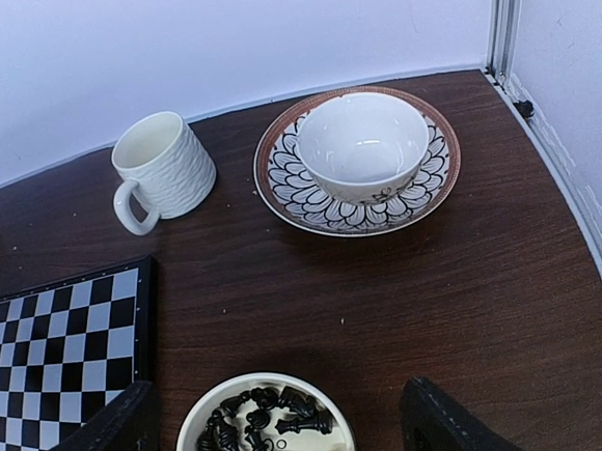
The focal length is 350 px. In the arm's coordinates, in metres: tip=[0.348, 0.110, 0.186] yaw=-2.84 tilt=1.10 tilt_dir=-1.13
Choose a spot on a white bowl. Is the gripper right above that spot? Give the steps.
White bowl: at (363, 142)
Going straight down, the gripper lands at: (338, 426)
Gap right in the picture ≈ 0.052 m
Gap up in the picture ≈ 0.250 m
Picture right, in the arm's axes = (cos(yaw), sin(yaw)) = (cos(-2.84), sin(-2.84)) = (-0.955, -0.297)
Picture up, in the arm's axes = (-sin(yaw), cos(yaw)) = (0.297, -0.955)
Move = gap right × picture right + gap up × picture up = 0.052 × (-0.955, -0.297) + 0.250 × (0.297, -0.955) = (0.025, -0.254) m
Goal = tip + move = (0.348, 0.110) + (0.025, -0.254) = (0.373, -0.144) m
Length of the move = √(0.025² + (-0.254)²) = 0.255 m
Lined up (within 0.02 m)? 0.255 ≥ 0.02, so no
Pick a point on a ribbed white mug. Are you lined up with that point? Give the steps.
Ribbed white mug: at (164, 166)
Going straight down, the gripper lands at: (338, 426)
Gap right in the picture ≈ -0.146 m
Gap up in the picture ≈ 0.239 m
Picture right, in the arm's axes = (cos(yaw), sin(yaw)) = (cos(-2.84), sin(-2.84)) = (-0.955, -0.297)
Picture up, in the arm's axes = (-sin(yaw), cos(yaw)) = (0.297, -0.955)
Move = gap right × picture right + gap up × picture up = -0.146 × (-0.955, -0.297) + 0.239 × (0.297, -0.955) = (0.210, -0.185) m
Goal = tip + move = (0.348, 0.110) + (0.210, -0.185) = (0.558, -0.075) m
Length of the move = √(0.210² + (-0.185)²) = 0.280 m
Lined up (within 0.02 m)? 0.280 ≥ 0.02, so no
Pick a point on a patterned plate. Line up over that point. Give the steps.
Patterned plate: at (284, 184)
Going straight down, the gripper lands at: (338, 426)
Gap right in the picture ≈ -0.035 m
Gap up in the picture ≈ 0.234 m
Picture right, in the arm's axes = (cos(yaw), sin(yaw)) = (cos(-2.84), sin(-2.84)) = (-0.955, -0.297)
Picture up, in the arm's axes = (-sin(yaw), cos(yaw)) = (0.297, -0.955)
Move = gap right × picture right + gap up × picture up = -0.035 × (-0.955, -0.297) + 0.234 × (0.297, -0.955) = (0.103, -0.213) m
Goal = tip + move = (0.348, 0.110) + (0.103, -0.213) = (0.451, -0.103) m
Length of the move = √(0.103² + (-0.213)²) = 0.237 m
Already lined up (within 0.02 m)? 0.237 ≥ 0.02, so no
